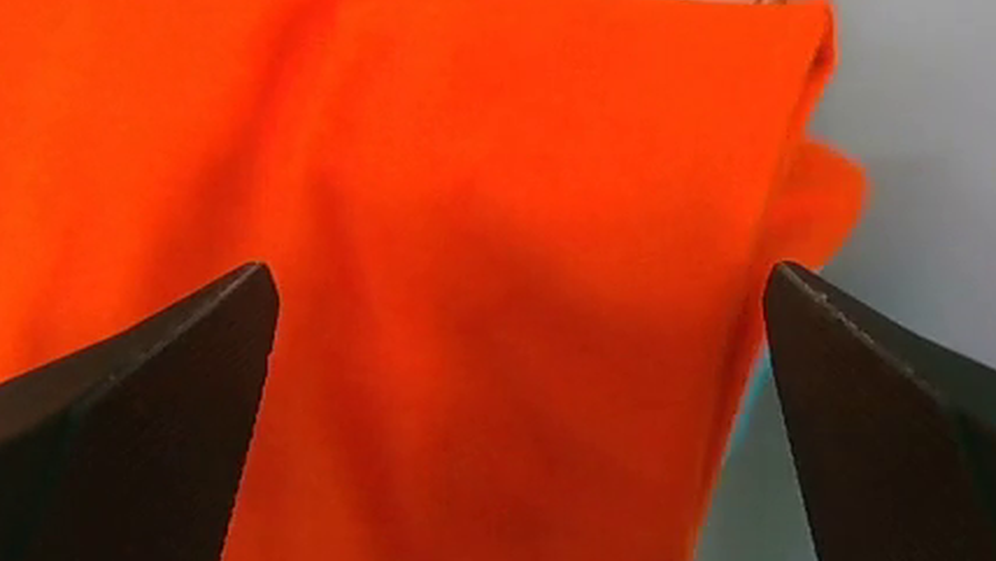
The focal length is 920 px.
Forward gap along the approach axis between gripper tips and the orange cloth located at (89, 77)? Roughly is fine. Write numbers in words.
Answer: eight centimetres
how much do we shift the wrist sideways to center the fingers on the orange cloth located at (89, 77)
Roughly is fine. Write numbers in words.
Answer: left eleven centimetres
